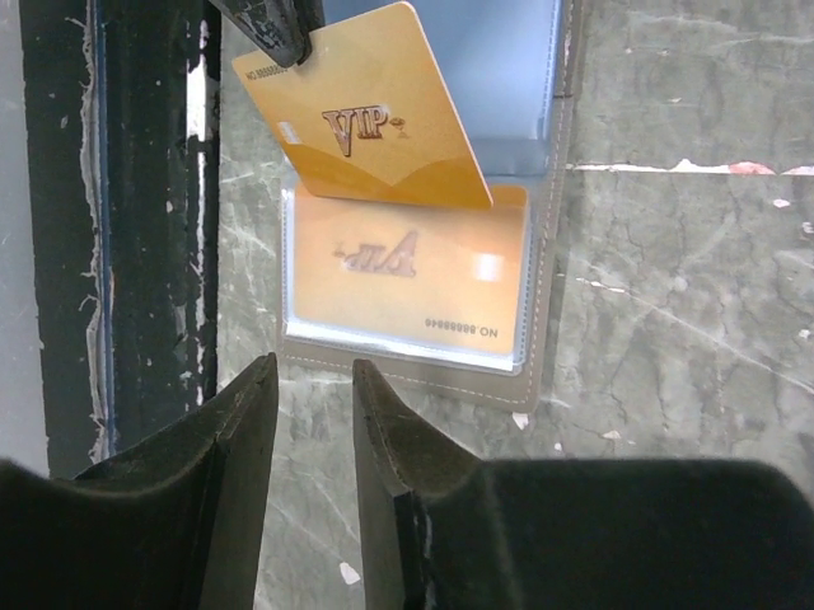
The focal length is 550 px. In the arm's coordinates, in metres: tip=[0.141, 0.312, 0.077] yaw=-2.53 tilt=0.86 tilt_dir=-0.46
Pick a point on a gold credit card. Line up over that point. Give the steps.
Gold credit card: at (407, 272)
Spot straight below the gripper: (392, 335)
Offset right in the image: about 0.005 m
Offset up in the image: about 0.023 m
Image right, in the arm's axes = (cos(yaw), sin(yaw)) = (cos(-2.53), sin(-2.53)) = (-0.819, -0.574)
Image up, in the arm's axes = (-sin(yaw), cos(yaw)) = (0.574, -0.819)
Move = offset right * image right + offset up * image up = 0.005 * (-0.819, -0.574) + 0.023 * (0.574, -0.819) = (0.009, -0.022) m
Target = tip + move = (0.141, 0.312) + (0.009, -0.022) = (0.150, 0.290) m
Distance to move = sqrt(0.009^2 + (-0.022)^2) = 0.024 m
Already lined up (within 0.02 m)? 0.024 >= 0.02, so no
